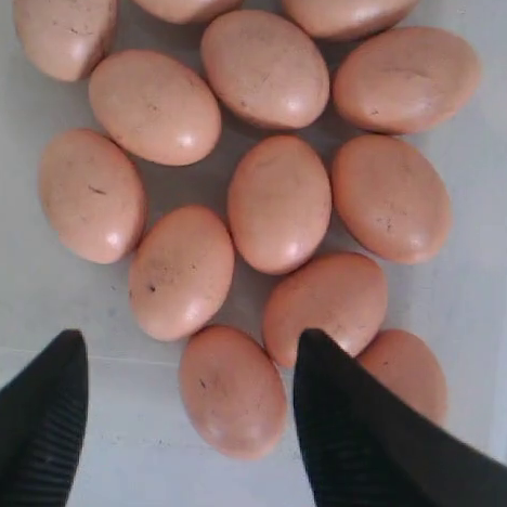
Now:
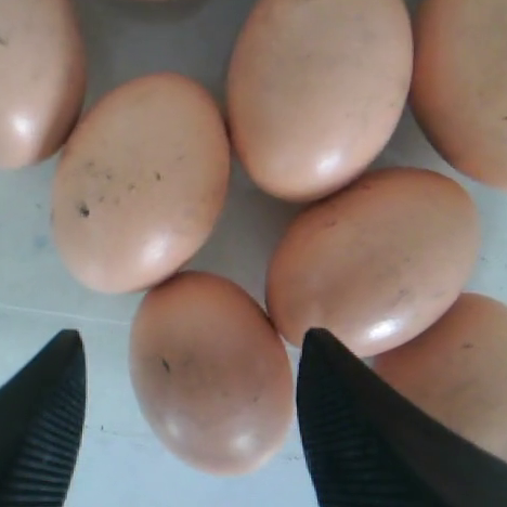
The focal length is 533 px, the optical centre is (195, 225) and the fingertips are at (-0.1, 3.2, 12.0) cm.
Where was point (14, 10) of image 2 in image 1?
[110, 178]
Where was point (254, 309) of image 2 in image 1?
[255, 346]
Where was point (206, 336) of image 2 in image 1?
[226, 363]
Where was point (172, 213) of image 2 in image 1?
[202, 287]
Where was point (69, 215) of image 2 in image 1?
[143, 291]
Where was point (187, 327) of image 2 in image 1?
[214, 358]
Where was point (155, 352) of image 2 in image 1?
[195, 376]
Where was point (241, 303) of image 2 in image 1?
[247, 342]
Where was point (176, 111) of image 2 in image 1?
[200, 227]
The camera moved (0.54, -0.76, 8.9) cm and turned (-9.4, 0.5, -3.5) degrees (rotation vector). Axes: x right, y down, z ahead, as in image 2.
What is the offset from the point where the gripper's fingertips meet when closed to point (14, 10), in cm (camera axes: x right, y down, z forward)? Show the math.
In image 1: (110, 178)
Lens distortion: small
With the camera's turn undone = (110, 178) rotated by (9.4, -0.5, 3.5) degrees = (108, 82)
Shift in x = 108 − 14 = 94 px
Pixels from centre = 108 − 195 = -87 px
Depth = (focal length × move right − pixels from centre × move ahead) ÷ shift = (533 × 0.54 − (-87) × 8.9) ÷ 94 = (287.82 − (-774.3)) ÷ 94 = 1062.12 ÷ 94 = 11.3 cm
Right of the camera = (x − centre x) × depth ÷ focal length = (14 − 195) × 11.3 ÷ 533 = -3.8 cm
Down from the camera = (y − centre y) × depth ÷ focal length = (10 − 225) × 11.3 ÷ 533 = -4.6 cm
Offset = (right, down, depth) − fingertips = (-3.8, -4.6, 11.3) − (-0.1, 3.2, 12.0) = (-3.7, -7.8, -0.7) cm
Between the fingers? no
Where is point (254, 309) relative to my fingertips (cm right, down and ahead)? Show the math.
In image 1: (255, 346)
Lens distortion: small
With the camera's turn undone = (255, 346) rotated by (9.4, -0.5, 3.5) degrees = (244, 260)
Shift in y = 260 − 309 = -49 px
Pixels from centre = 260 − 225 = 35 px
Depth = (focal length × move down − pixels from centre × move ahead) ÷ shift = (533 × (-0.76) − 35 × 8.9) ÷ (-49) = (-405.08 − 311.5) ÷ (-49) = -716.58 ÷ (-49) = 14.6 cm
Right of the camera = (x − centre x) × depth ÷ focal length = (254 − 195) × 14.6 ÷ 533 = 1.6 cm
Down from the camera = (y − centre y) × depth ÷ focal length = (309 − 225) × 14.6 ÷ 533 = 2.3 cm
Offset = (right, down, depth) − fingertips = (1.6, 2.3, 14.6) − (-0.1, 3.2, 12.0) = (1.7, -0.9, 2.6) cm
Between the fingers? no
